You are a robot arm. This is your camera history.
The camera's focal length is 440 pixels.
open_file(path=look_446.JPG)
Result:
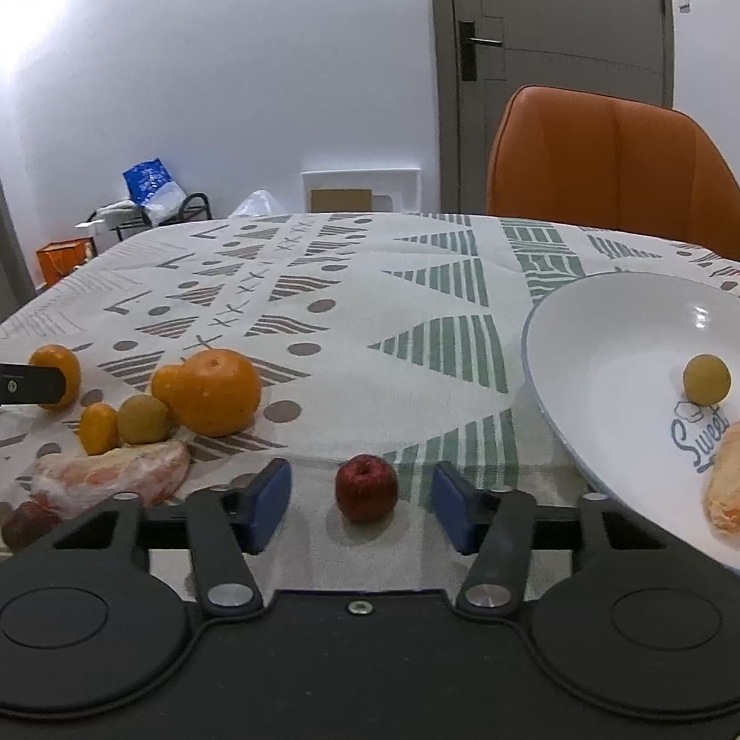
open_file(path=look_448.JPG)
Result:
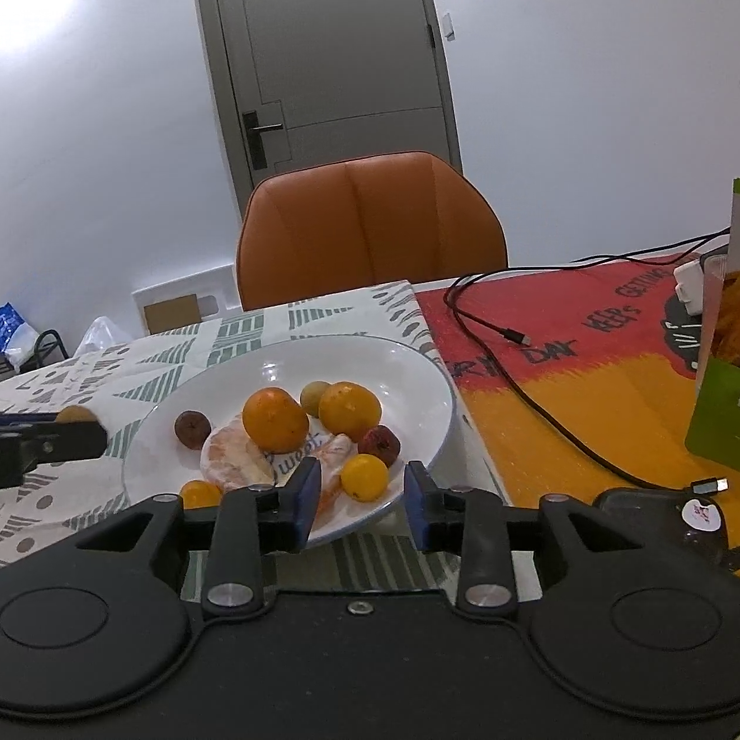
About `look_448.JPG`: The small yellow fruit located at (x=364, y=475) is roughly 26 mm across.
